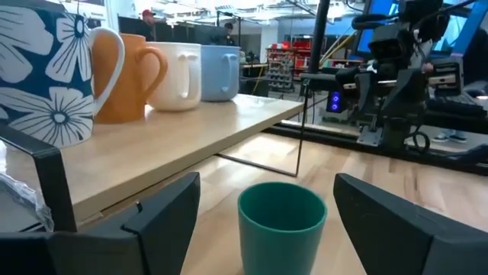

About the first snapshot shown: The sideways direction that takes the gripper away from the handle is right.
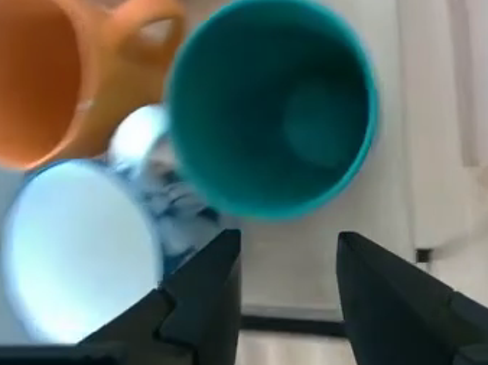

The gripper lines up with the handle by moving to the left.
